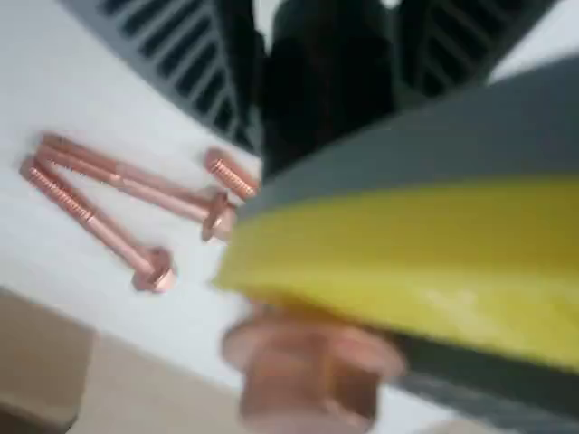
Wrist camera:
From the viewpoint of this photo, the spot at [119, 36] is 6cm away.
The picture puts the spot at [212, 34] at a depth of 7cm.
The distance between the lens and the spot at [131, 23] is 6cm.
